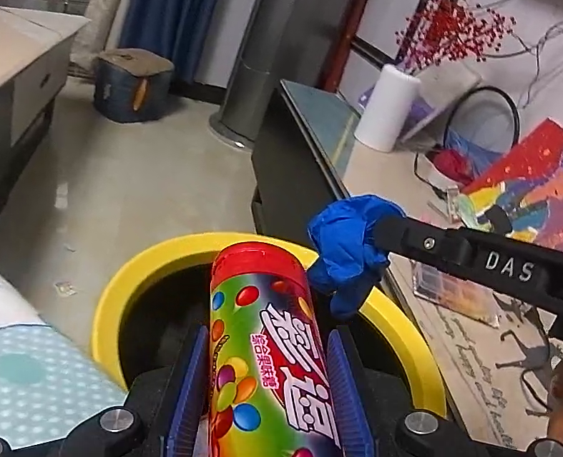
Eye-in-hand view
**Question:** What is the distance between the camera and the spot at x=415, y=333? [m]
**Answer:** 0.364 meters.

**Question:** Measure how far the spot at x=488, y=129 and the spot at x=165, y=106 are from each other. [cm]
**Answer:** 132.5 centimeters.

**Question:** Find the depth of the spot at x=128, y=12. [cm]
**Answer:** 166.5 centimeters.

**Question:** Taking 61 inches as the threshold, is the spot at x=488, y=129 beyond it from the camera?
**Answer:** No.

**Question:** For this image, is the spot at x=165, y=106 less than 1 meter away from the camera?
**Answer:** No.

